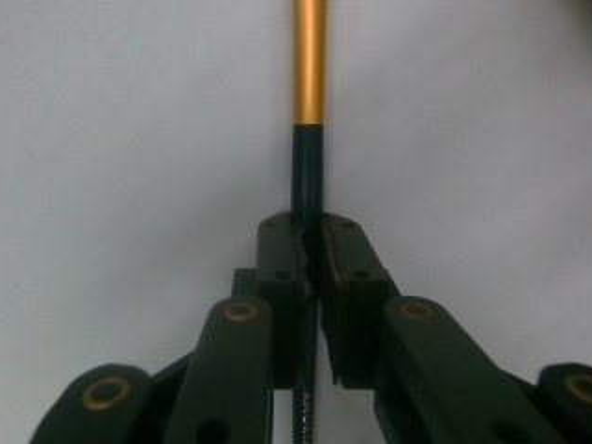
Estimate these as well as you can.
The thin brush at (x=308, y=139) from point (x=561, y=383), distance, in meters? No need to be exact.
0.06 meters or so.
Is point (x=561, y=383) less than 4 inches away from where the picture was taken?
yes
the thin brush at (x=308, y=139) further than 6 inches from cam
no
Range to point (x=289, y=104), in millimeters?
Close to 100 millimeters.
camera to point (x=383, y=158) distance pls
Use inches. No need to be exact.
That's 4 inches.
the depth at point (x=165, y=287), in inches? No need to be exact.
4 inches from the camera.
